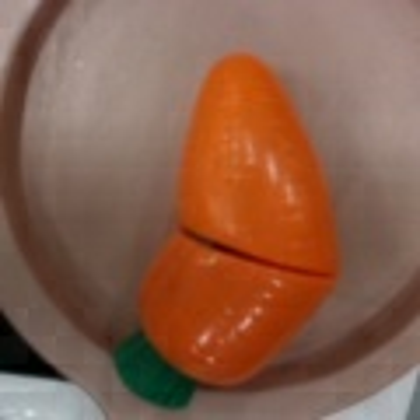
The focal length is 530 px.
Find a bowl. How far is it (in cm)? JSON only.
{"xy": [99, 103], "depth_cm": 13.4}
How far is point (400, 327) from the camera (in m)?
0.137
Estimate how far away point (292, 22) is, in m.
0.134
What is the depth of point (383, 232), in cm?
14.3
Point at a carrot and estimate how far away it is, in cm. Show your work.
Location: (253, 253)
Edge pixels: (208, 384), (292, 106)
Size in the image = sqrt((292 - 208)^2 + (384 - 106)^2) = 290 px
Real size ≈ 6.5 cm
Depth = focal length * real size / size in the image = 530 * 6.5 / 290 = 11.9 cm
